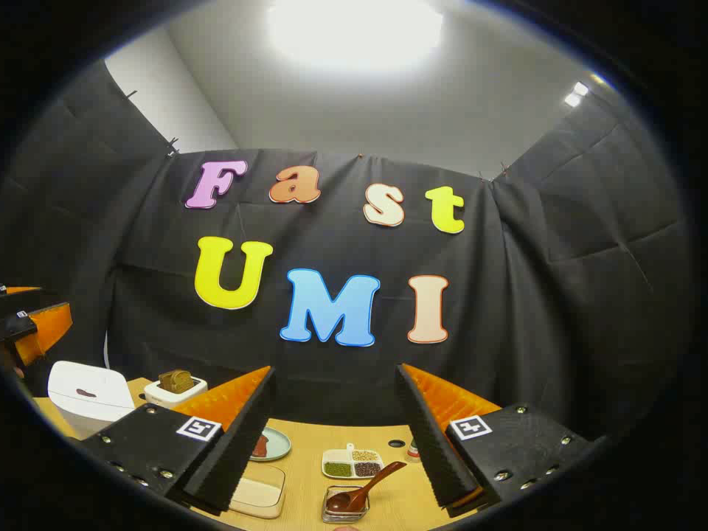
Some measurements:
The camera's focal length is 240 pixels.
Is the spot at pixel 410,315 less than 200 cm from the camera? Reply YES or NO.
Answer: YES
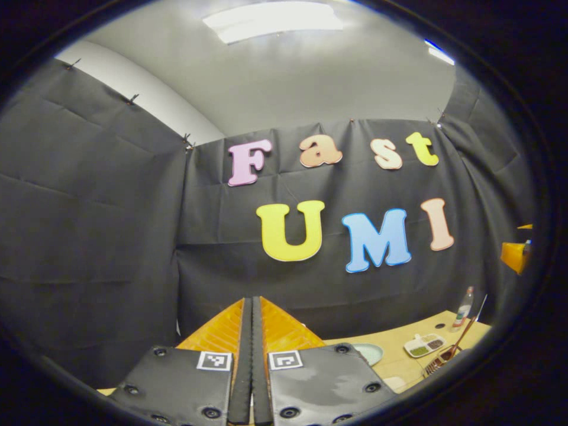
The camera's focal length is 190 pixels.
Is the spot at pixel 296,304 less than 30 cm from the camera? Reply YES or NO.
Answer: NO
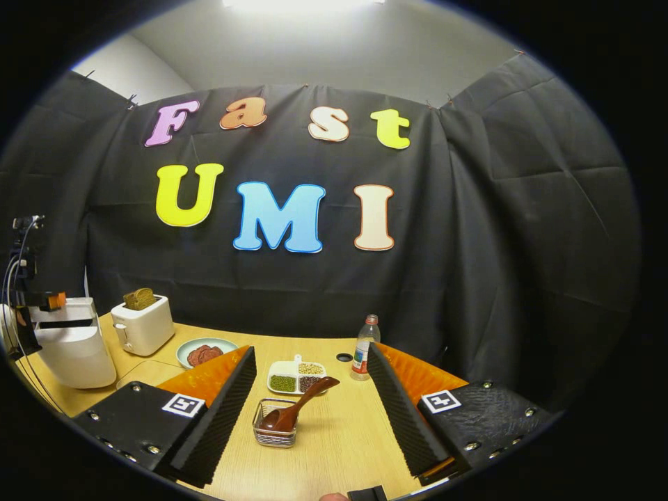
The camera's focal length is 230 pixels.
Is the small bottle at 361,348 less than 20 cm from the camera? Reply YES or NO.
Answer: NO
